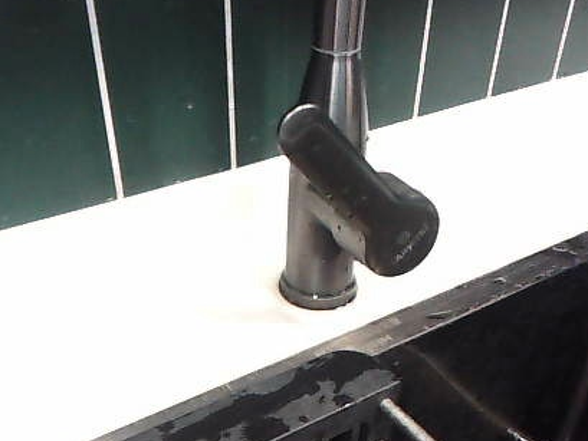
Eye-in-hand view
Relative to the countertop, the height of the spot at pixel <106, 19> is 15 centimetres.
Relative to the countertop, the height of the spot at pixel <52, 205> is 6 centimetres.
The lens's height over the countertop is 23 centimetres.
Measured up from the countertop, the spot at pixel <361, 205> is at 10 centimetres.
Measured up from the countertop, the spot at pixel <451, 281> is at 0 centimetres.
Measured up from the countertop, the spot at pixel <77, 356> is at 0 centimetres.
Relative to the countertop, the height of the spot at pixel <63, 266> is 3 centimetres.
